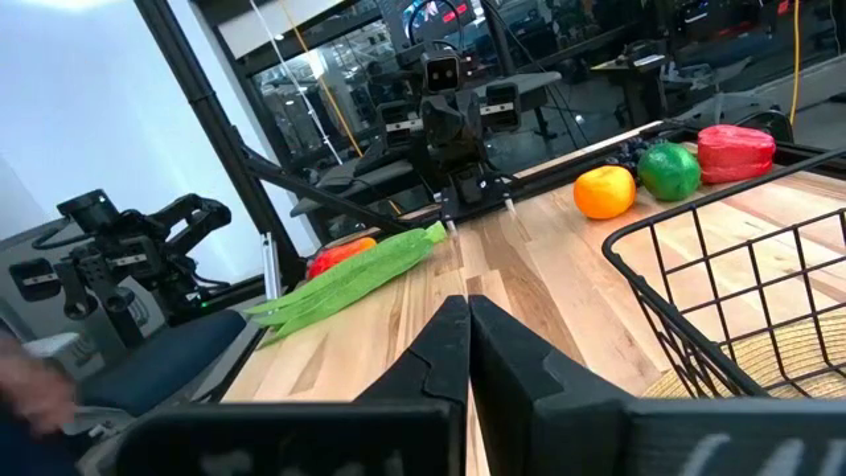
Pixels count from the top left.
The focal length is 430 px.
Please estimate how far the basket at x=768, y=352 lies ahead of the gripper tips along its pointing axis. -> 14.8 cm
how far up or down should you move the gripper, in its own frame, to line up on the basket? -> down by 11.9 cm
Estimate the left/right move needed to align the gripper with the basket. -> right by 22.0 cm
